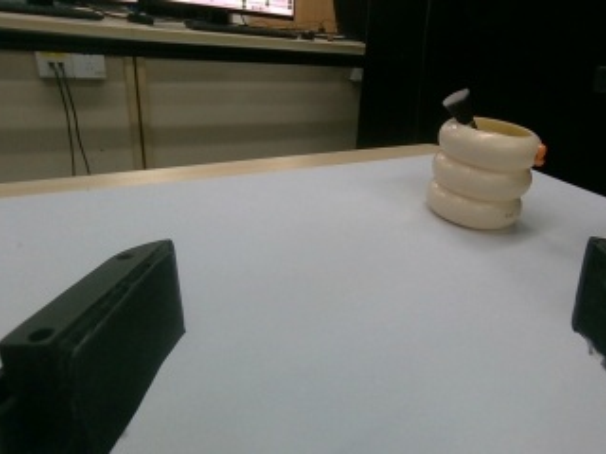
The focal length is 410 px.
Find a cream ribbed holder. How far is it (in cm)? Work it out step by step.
Position in the image: (487, 156)
Edge pixels: (432, 161), (528, 184)
Apparent span = sqrt((528 - 432)^2 + (184 - 161)^2) = 99 px
Actual span ≈ 9.7 cm
Depth = focal length * actual span / apparent span = 410 * 9.7 / 99 = 40.2 cm
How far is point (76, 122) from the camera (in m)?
1.280
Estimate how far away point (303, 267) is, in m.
0.328
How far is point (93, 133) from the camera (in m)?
1.327
